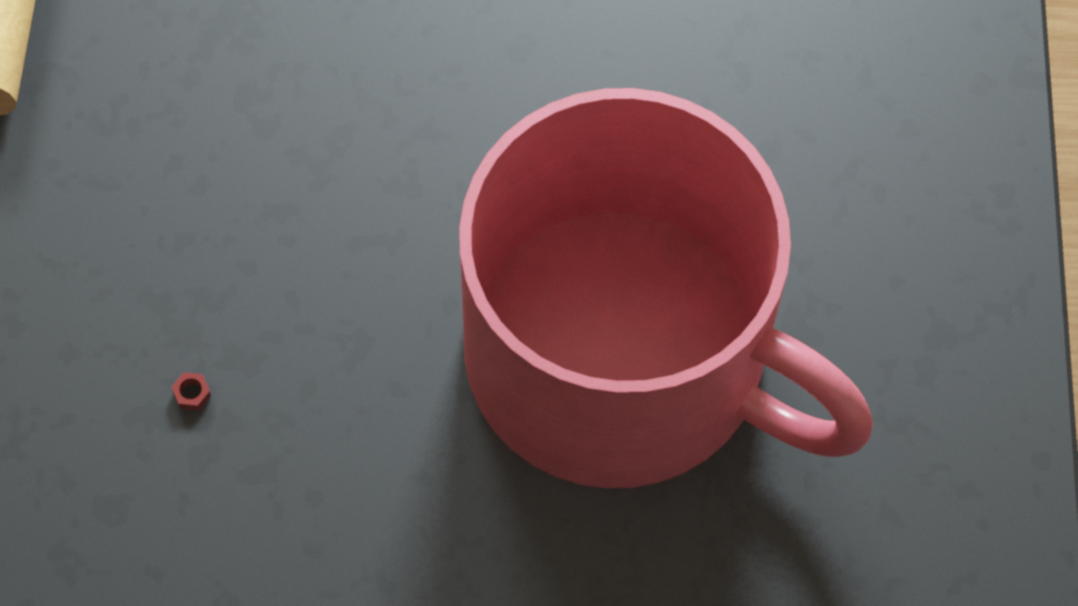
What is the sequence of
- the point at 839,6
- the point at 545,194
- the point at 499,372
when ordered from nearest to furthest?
the point at 499,372
the point at 545,194
the point at 839,6

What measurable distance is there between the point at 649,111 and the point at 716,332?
8.3 centimetres

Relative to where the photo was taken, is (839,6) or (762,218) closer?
(762,218)

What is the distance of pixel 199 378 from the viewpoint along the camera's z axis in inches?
30.42

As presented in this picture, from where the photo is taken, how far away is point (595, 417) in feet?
2.338

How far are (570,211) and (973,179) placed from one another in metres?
0.124

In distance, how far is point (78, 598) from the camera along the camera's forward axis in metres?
0.753

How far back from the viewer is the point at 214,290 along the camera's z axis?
2.587ft

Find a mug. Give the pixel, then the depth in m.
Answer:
(634,292), 0.785 m

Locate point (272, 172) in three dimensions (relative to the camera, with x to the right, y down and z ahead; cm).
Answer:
(-8.0, -3.9, 80.3)

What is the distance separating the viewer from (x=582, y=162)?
2.488ft

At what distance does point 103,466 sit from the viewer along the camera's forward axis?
768mm

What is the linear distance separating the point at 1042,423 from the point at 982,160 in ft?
0.281

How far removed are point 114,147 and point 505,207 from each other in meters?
0.131

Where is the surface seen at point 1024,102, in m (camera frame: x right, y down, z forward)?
(0.149, -0.062, 0.815)

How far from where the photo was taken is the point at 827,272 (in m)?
0.793

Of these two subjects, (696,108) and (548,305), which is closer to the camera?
(696,108)

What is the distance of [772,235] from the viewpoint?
2.368 feet
